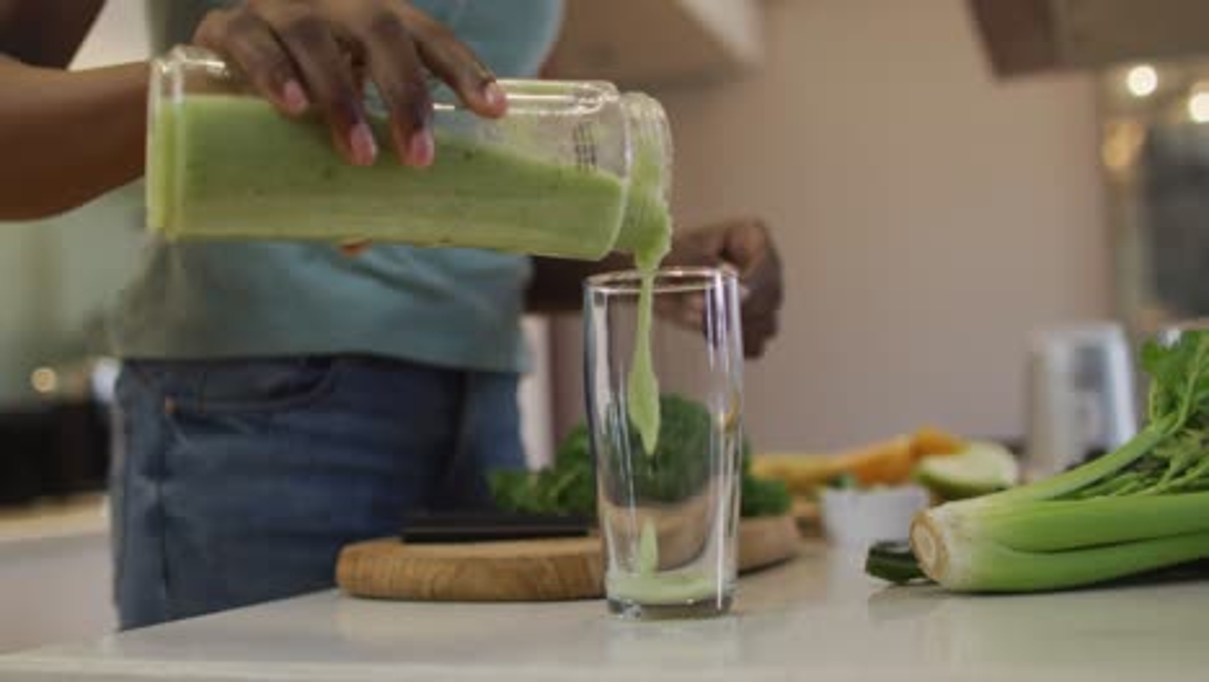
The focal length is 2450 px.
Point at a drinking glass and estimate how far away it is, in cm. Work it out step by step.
Location: (688, 450)
Edge pixels: (665, 269), (670, 616)
Size in pixels = √((670 - 665)² + (616 - 269)²) = 347 px
Real size ≈ 15.5 cm
Distance = focal length × real size / size in pixels = 2450 × 15.5 / 347 = 109.4 cm
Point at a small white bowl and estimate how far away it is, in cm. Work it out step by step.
Location: (871, 515)
Edge pixels: (822, 523), (926, 507)
Size in pixels = √((926 - 822)² + (523 - 507)²) = 105 px
Real size ≈ 6.5 cm
Distance = focal length × real size / size in pixels = 2450 × 6.5 / 105 = 151.7 cm
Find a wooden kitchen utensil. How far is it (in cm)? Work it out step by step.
Location: (517, 564)
Edge pixels: (337, 579), (796, 548)
Size in pixels = √((796 - 337)² + (579 - 548)²) = 460 px
Real size ≈ 23.0 cm
Distance = focal length × real size / size in pixels = 2450 × 23.0 / 460 = 122.5 cm
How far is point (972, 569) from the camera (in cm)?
111.3
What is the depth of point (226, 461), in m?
1.353
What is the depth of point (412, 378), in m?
1.410
